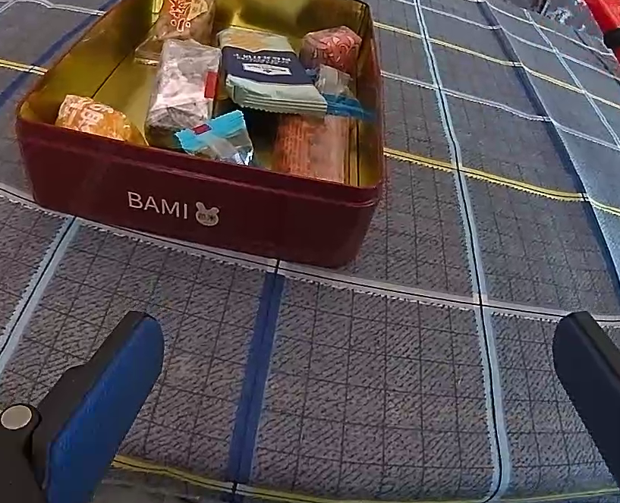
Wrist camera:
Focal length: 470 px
- Checking: how far is the spot at (322, 383) from my camera right now?
- Depth: 18.9 centimetres.
- Measured from the camera, is the spot at (211, 26) farther than the spot at (561, 483)? (yes/no)
- Yes
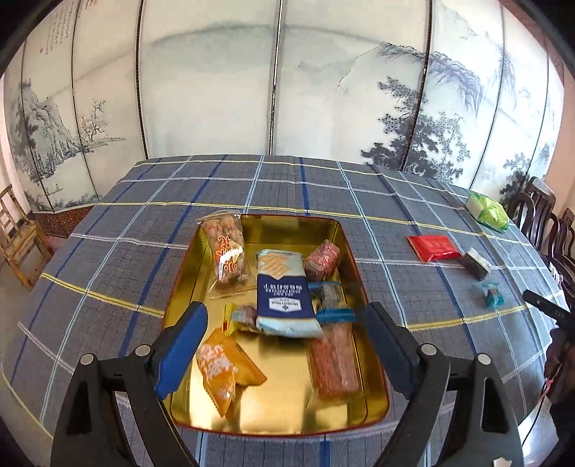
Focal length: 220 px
- Checking: how far is the spot at (138, 223) from my camera right now?
- Depth: 32.5 centimetres.
- Measured from the camera, is the spot at (262, 295) farther than the spot at (331, 365)? (yes/no)
- Yes
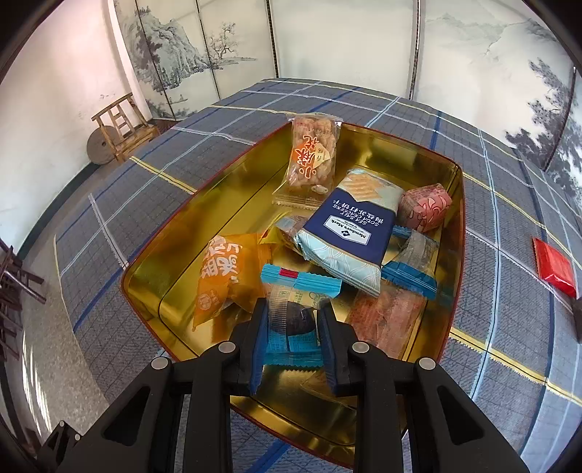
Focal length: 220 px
- Checking: how far is the spot at (355, 264) from my camera right now?
- Depth: 12.7 centimetres.
- Measured from the camera, is the spot at (343, 111) farther than the spot at (297, 330)? (yes/no)
- Yes
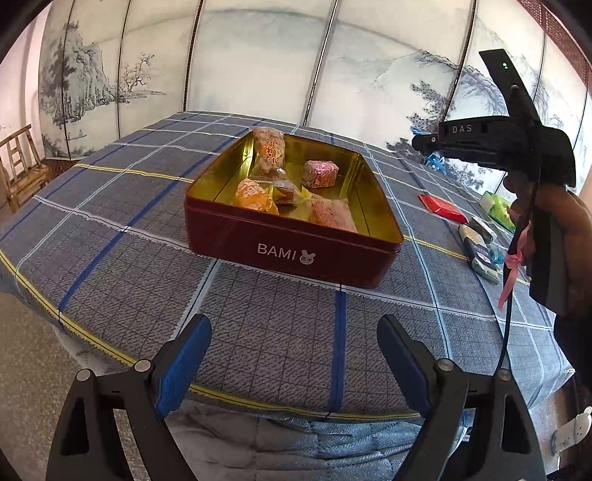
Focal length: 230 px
- Checking: how far is the spot at (158, 75) from my camera right now?
- Depth: 69.5 centimetres.
- Measured from the camera, is the spot at (262, 354) farther than the spot at (219, 183)? (yes/no)
- No
